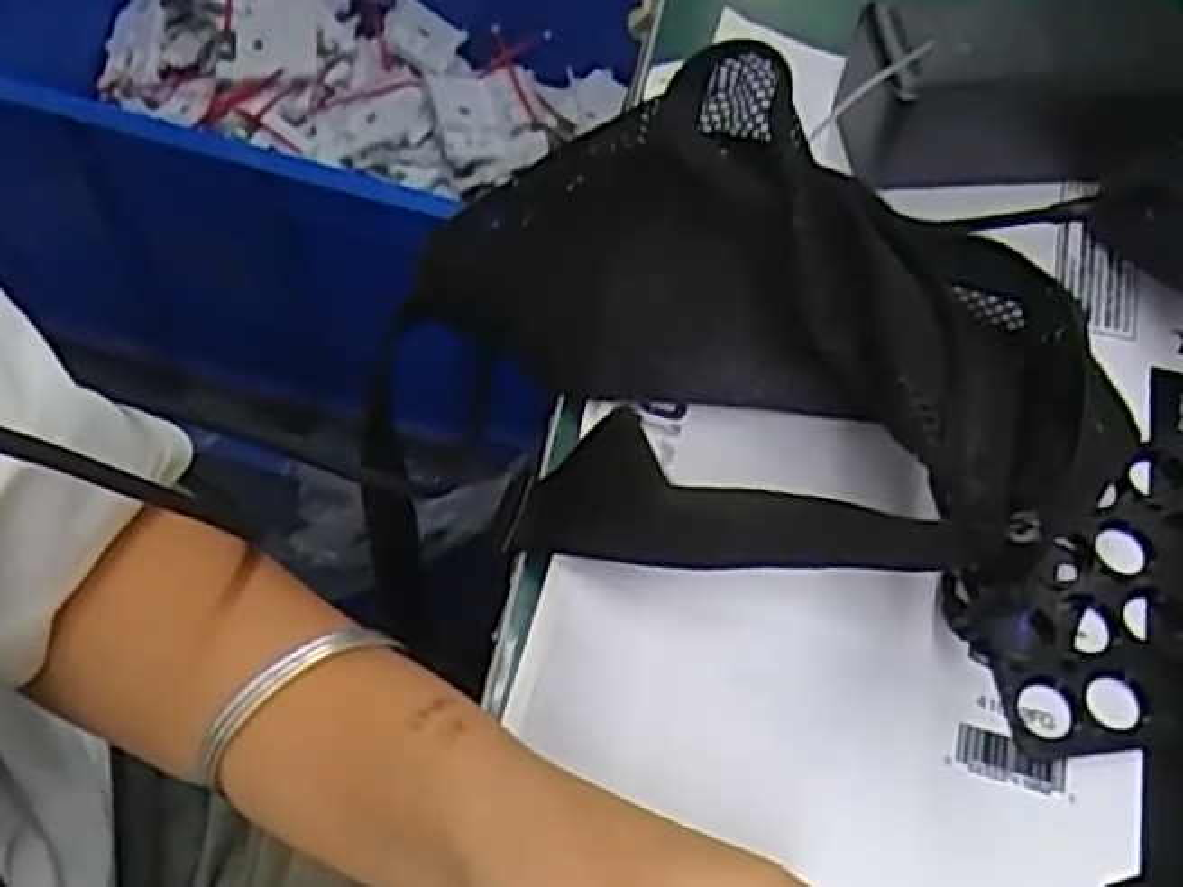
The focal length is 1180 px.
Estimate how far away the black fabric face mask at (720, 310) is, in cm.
38.0
